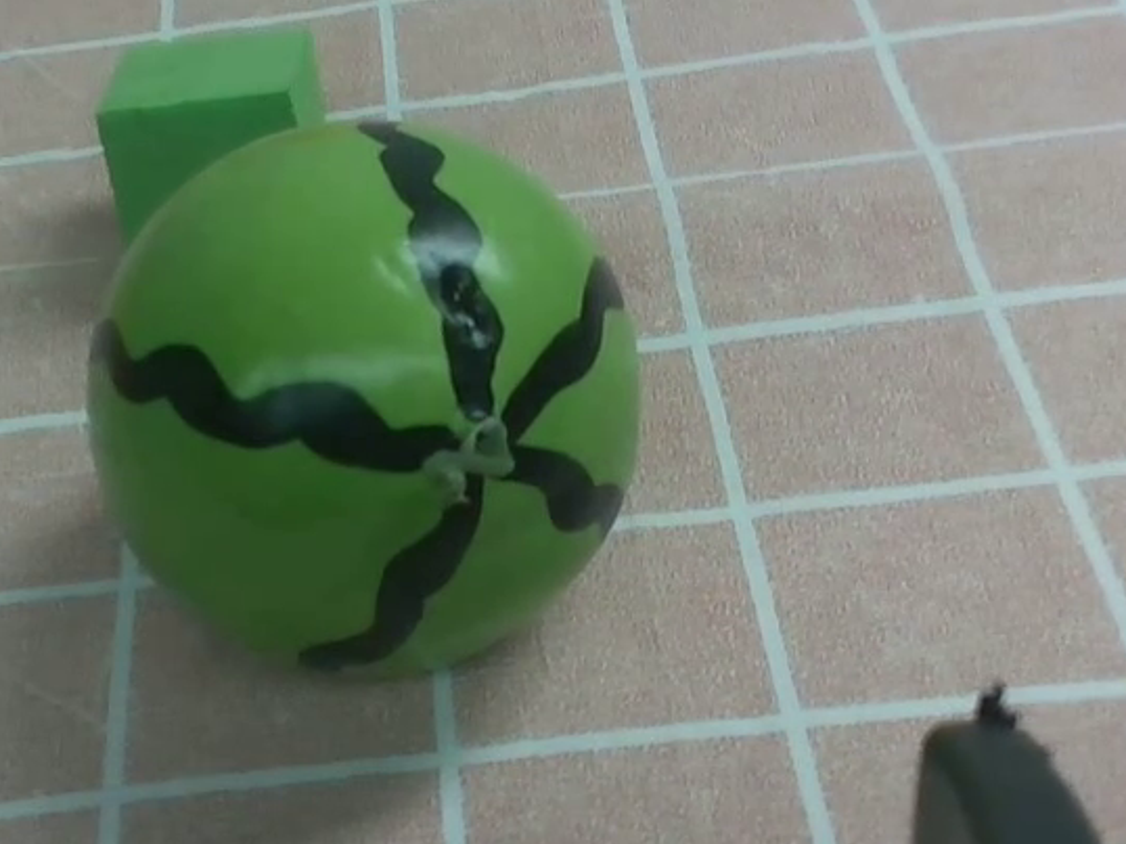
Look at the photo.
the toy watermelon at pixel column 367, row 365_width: 2.9 in
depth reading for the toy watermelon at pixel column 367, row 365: 9.2 in
